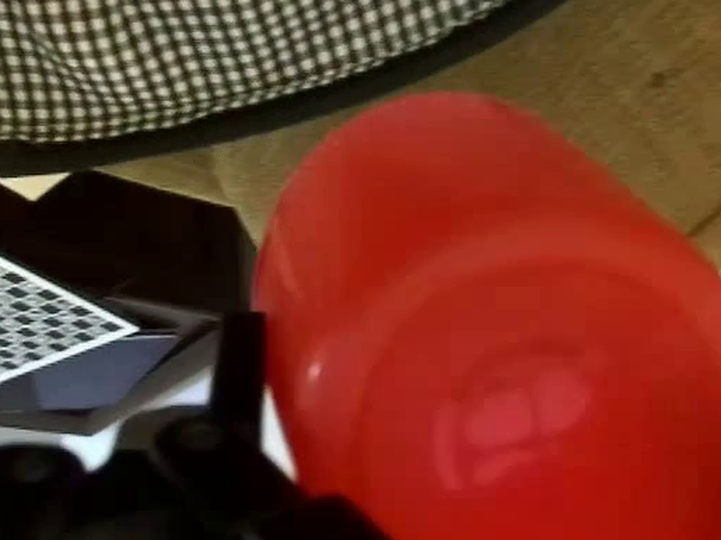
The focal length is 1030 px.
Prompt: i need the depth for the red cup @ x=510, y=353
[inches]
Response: 5.2 inches

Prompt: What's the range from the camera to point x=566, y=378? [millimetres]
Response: 134 millimetres

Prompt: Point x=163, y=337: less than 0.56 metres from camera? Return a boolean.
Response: False

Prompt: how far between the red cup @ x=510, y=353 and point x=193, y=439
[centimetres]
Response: 4.2 centimetres

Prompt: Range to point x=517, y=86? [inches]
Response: 18.5 inches

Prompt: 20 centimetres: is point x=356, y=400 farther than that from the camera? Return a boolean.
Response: False

